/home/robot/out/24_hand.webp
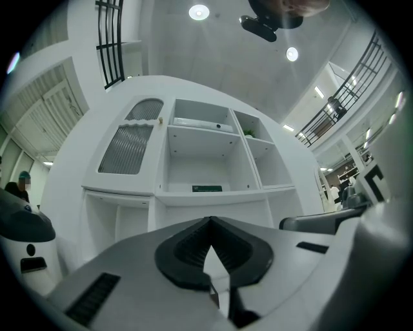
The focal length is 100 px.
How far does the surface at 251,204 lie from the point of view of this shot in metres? 0.579
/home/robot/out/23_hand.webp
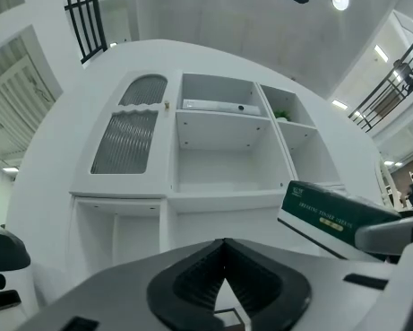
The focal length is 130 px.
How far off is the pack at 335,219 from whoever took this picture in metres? 0.112
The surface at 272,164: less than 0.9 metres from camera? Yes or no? yes
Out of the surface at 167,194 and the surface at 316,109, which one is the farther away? surface at 316,109
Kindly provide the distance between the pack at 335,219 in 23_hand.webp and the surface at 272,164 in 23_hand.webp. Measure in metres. 0.413
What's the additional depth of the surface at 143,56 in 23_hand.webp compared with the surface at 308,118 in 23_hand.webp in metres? 0.663
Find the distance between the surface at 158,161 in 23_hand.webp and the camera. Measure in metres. 0.361
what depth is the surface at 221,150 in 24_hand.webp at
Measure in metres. 0.607
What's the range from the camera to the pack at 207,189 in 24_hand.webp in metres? 0.474
